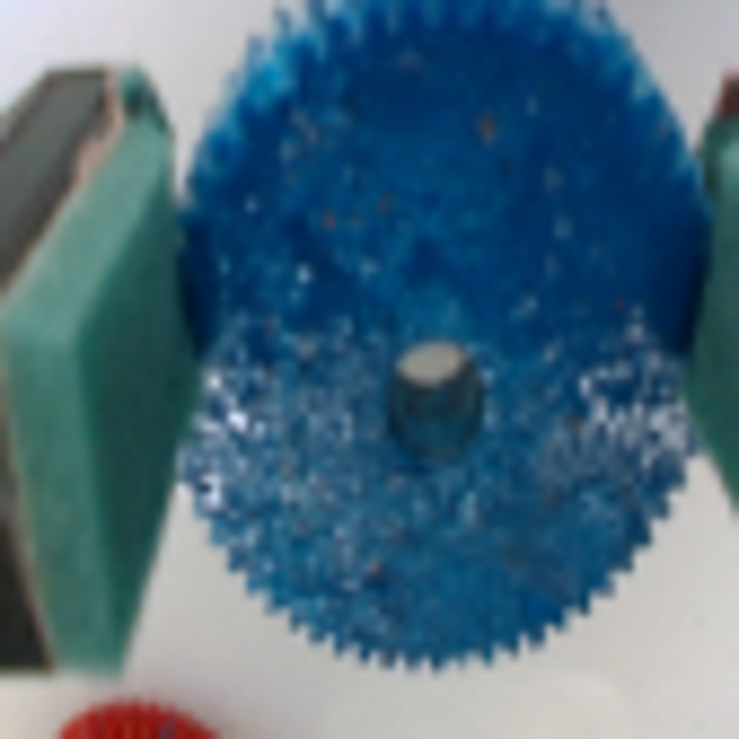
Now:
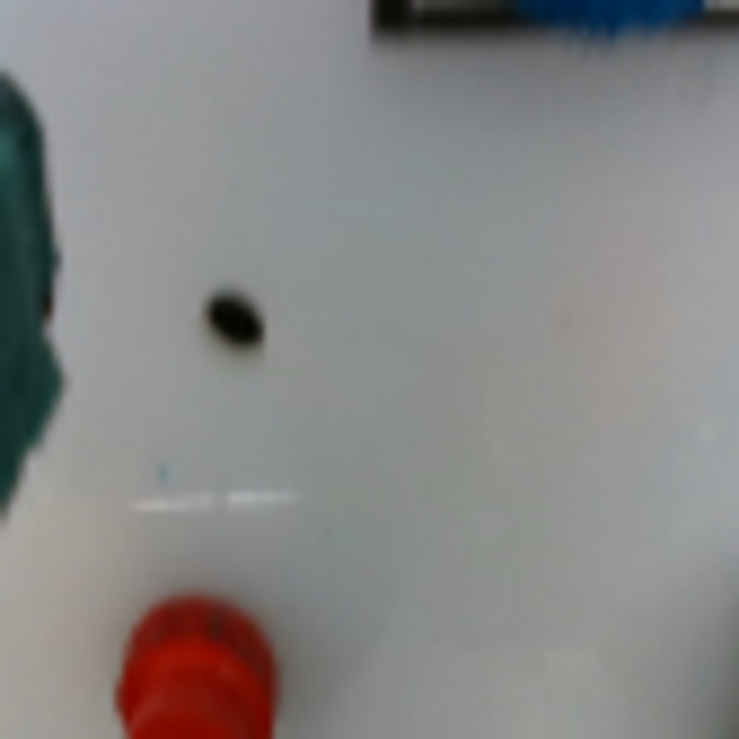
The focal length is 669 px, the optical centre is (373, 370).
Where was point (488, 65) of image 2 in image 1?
out of view
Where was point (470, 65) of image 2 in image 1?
out of view
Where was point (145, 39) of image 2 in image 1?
out of view
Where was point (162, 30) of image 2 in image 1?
out of view
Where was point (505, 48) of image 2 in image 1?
out of view
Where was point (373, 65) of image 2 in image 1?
out of view
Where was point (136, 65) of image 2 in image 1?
out of view
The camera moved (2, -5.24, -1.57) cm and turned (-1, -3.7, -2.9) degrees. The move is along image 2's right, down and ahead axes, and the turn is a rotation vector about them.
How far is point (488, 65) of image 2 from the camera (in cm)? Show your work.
Same point in image 1: out of view, so can't triangulate
Depth ~ 26.2 cm
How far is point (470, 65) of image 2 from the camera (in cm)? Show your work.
Same point in image 1: out of view, so can't triangulate
Depth ~ 26.2 cm
